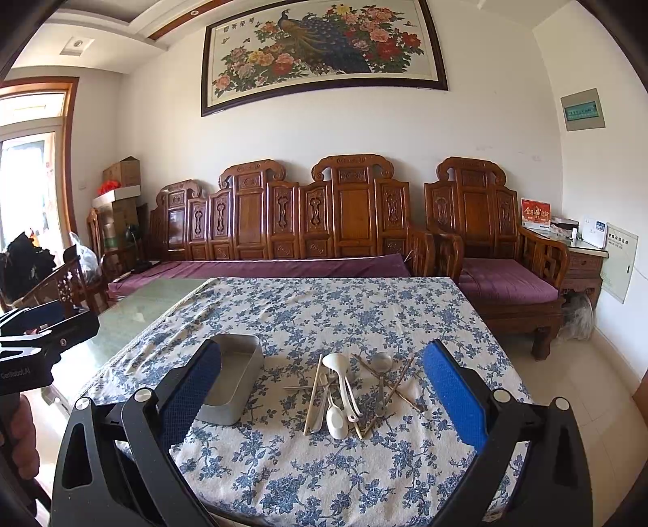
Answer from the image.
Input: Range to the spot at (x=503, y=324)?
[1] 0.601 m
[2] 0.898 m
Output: 2
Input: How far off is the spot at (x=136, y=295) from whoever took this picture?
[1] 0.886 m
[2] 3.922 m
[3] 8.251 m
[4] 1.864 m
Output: 1
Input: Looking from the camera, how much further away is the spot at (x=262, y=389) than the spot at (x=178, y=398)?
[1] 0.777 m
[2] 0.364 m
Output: 2
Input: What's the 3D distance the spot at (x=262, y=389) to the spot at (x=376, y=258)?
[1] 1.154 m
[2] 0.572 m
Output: 1
